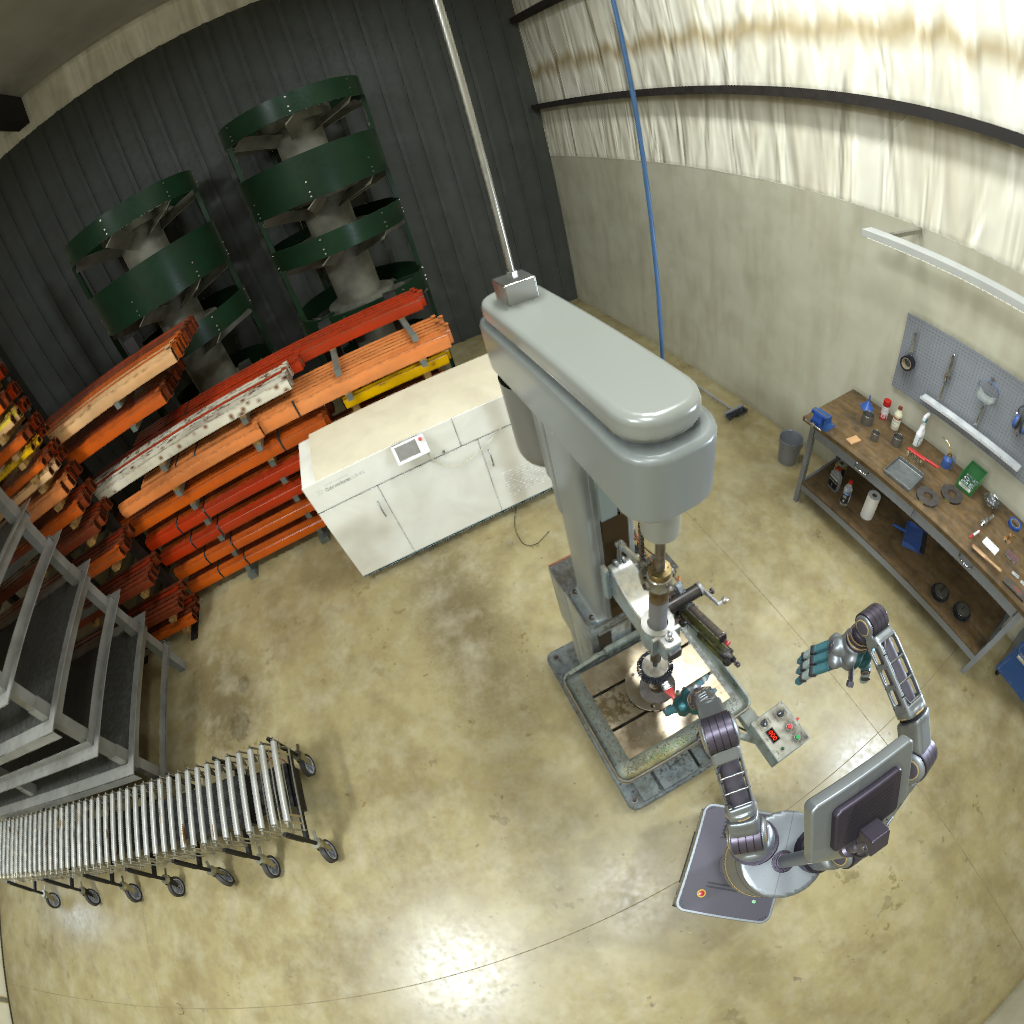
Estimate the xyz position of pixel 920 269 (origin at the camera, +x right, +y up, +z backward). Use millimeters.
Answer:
(2683, 1593, -2133)

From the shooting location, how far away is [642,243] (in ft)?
16.503

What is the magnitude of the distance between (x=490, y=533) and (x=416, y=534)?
2.148ft

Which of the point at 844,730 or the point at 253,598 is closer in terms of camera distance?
the point at 844,730

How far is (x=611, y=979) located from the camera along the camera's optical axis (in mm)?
1795

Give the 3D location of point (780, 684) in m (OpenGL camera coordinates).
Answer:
(1.791, -1.151, -2.786)

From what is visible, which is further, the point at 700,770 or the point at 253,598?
the point at 253,598

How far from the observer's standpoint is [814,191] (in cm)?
260.8

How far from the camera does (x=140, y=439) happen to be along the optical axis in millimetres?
3792

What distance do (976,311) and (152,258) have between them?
258.91 inches

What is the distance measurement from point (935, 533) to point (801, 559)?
116.0 cm

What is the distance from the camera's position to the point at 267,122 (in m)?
3.087

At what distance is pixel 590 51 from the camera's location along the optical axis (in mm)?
3626

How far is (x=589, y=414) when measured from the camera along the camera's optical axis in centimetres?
118.2

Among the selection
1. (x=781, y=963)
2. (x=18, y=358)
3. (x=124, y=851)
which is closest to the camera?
(x=781, y=963)

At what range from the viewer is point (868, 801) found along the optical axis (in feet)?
2.326

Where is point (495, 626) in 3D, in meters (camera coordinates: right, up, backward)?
(-0.125, -0.869, -3.644)

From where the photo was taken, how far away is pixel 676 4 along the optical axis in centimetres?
235.4

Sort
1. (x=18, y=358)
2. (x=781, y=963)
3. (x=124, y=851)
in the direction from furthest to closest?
(x=18, y=358), (x=124, y=851), (x=781, y=963)

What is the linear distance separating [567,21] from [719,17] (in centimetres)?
239.9

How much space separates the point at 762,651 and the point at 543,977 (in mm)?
2537

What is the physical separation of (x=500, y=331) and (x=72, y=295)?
21.751 ft

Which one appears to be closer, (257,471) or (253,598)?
(257,471)
